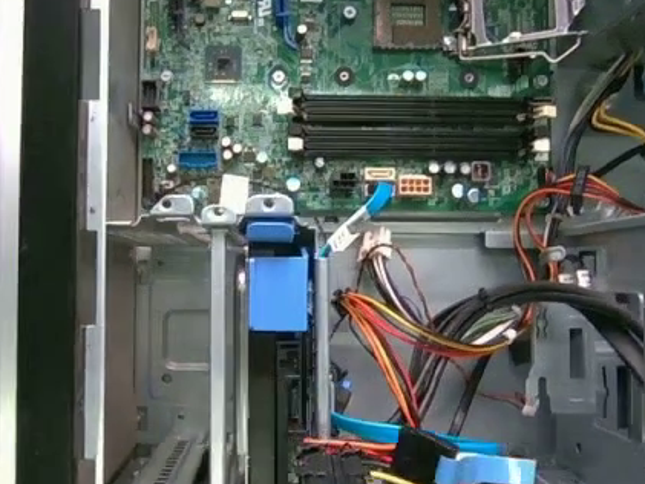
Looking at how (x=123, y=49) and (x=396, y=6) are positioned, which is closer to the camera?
(x=123, y=49)

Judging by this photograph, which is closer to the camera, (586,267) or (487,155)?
(586,267)

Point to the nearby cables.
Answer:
(434, 340)

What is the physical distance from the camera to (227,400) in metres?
0.219

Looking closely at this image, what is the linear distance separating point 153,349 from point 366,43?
226 mm

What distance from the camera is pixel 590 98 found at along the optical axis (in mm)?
372

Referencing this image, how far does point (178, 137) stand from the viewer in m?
0.357

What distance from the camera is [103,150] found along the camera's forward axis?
0.204 meters

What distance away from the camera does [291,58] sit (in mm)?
366

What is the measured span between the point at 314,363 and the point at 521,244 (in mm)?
183

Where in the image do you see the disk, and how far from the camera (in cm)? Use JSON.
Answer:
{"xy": [276, 294], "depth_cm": 21.7}

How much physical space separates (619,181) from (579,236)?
7.6 centimetres

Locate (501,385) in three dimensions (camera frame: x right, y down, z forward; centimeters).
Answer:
(11.0, 8.9, 37.9)

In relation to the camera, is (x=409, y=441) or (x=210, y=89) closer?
(x=409, y=441)

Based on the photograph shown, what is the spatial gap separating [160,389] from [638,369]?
0.835 ft

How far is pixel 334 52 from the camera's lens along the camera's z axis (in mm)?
369

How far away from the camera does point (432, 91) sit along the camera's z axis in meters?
0.372

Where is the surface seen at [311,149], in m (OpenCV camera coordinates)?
(-0.007, -0.054, 0.357)

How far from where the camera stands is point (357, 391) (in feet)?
1.215
